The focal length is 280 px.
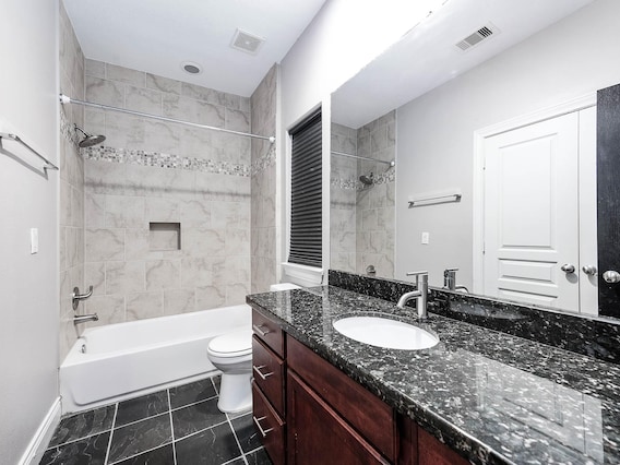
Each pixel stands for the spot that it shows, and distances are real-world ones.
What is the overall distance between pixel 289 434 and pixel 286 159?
1931 mm

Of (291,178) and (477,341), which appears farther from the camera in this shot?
(291,178)

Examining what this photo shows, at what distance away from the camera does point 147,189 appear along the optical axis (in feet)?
8.77

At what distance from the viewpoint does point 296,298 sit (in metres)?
1.43

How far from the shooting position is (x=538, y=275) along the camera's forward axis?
0.84 m

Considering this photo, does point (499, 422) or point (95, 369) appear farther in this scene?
point (95, 369)

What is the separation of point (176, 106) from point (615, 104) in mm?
3112

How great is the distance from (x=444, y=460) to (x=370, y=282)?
99cm

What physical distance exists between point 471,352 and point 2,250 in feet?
5.65

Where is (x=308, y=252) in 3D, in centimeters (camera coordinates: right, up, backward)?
(-1, -15, -209)

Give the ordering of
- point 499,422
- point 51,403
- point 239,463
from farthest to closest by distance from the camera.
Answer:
point 51,403 → point 239,463 → point 499,422

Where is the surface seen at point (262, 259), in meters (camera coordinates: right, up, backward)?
(-0.48, -0.27, -2.85)

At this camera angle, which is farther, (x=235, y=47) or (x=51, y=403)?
(x=235, y=47)

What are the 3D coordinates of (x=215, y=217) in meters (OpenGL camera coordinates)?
(-1.00, 0.16, -2.98)

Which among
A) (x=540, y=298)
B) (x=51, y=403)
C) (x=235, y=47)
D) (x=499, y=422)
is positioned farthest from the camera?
(x=235, y=47)

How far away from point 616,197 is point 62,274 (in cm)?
267

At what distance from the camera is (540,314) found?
2.68ft

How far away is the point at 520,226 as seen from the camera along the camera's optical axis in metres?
0.87

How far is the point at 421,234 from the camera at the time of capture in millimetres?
1238

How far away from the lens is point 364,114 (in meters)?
1.54

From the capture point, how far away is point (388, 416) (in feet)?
2.07

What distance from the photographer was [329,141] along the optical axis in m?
1.82

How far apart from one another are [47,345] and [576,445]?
7.46 ft
